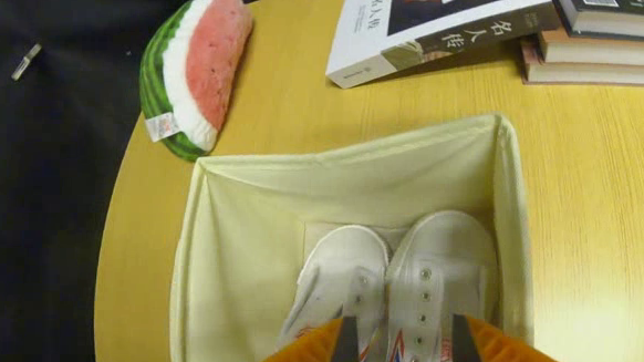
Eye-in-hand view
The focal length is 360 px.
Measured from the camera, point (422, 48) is 33.5 centimetres away.
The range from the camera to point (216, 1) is 45.9 centimetres.
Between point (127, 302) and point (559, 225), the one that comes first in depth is point (559, 225).
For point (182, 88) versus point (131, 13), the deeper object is point (131, 13).
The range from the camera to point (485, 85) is 35.9 centimetres.
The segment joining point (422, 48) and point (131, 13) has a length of 71.9 centimetres.
